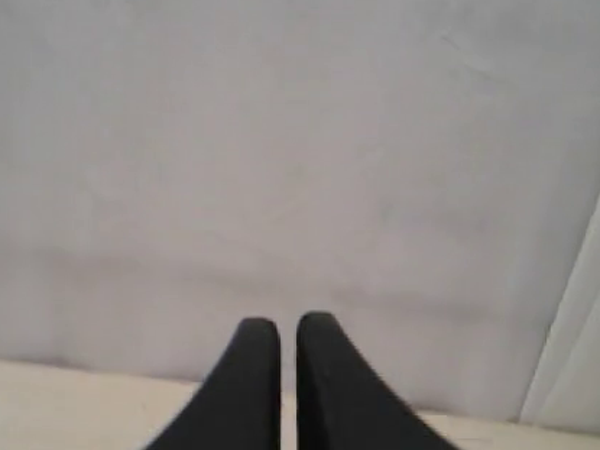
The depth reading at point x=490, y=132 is 27.5 inches.
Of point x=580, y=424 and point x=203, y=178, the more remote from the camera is point x=580, y=424.
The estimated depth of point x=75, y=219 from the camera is 26.9 inches.
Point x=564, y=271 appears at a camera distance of 29.3 inches.
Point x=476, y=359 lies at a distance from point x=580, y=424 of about 5.7 inches.
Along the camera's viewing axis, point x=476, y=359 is 30.1 inches out.
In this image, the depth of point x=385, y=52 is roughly 26.4 inches.
